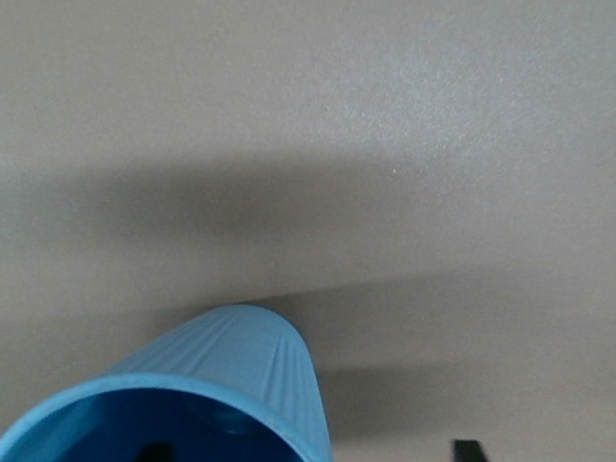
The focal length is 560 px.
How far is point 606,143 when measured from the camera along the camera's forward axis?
20.2cm

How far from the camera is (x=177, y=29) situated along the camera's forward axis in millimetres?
206

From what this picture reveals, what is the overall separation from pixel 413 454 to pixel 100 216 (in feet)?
0.517

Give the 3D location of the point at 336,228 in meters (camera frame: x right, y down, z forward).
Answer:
(0.011, -0.001, 0.212)

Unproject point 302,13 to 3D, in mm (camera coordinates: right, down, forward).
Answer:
(-2, -78, 202)

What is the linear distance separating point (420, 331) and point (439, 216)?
46mm

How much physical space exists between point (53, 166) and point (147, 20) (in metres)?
0.065

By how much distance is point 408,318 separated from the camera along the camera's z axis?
216 mm

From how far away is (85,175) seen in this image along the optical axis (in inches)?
8.48

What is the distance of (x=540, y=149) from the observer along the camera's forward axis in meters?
0.203

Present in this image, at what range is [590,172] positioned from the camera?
20.3cm

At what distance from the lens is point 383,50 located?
20.2cm

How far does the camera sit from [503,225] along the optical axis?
208 mm

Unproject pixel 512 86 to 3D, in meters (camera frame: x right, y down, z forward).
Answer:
(0.075, -0.053, 0.201)

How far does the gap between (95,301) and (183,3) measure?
4.61 inches

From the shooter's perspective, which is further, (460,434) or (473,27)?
(460,434)

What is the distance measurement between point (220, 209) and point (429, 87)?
90mm

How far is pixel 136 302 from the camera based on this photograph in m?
0.222

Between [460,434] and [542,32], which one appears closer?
[542,32]
